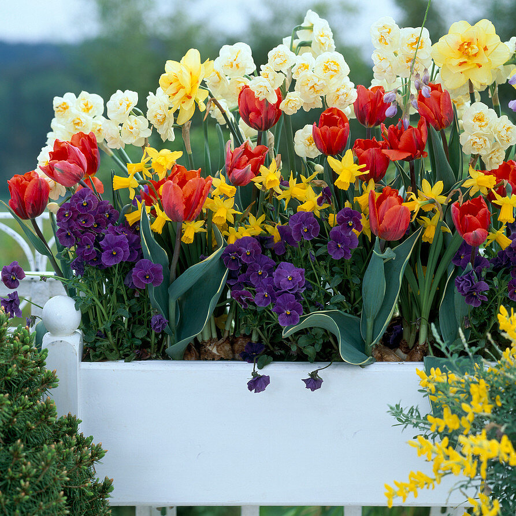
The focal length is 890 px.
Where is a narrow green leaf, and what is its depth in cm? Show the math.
Location: (341, 333)
Endpoints: (304, 316), (374, 360)
Size in the image = sqrt((374 - 304)^2 + (360 - 316)^2) = 83 px
Real size ≈ 10.5 cm
Depth = focal length * real size / size in the image = 890 * 10.5 / 83 = 112.6 cm
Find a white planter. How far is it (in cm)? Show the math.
Location: (245, 429)
Endpoints: (60, 409), (455, 479)
Size in the image = sqrt((455 - 60)^2 + (479 - 409)^2) = 401 px
Real size ≈ 52.0 cm
Depth = focal length * real size / size in the image = 890 * 52.0 / 401 = 115.4 cm
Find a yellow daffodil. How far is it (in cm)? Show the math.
Location: (186, 84)
Endpoints: (179, 125), (192, 48)
Size in the image = sqrt((192 - 179)^2 + (125 - 48)^2) = 78 px
Real size ≈ 10.1 cm
Depth = focal length * real size / size in the image = 890 * 10.1 / 78 = 115.2 cm
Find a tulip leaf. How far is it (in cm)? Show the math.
Location: (393, 284)
Endpoints: (373, 344), (423, 226)
Size in the image = sqrt((423 - 373)^2 + (344 - 226)^2) = 128 px
Real size ≈ 16.4 cm
Depth = focal length * real size / size in the image = 890 * 16.4 / 128 = 114.0 cm
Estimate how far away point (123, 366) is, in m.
1.147
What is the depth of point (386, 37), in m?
1.149
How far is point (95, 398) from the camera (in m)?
1.149
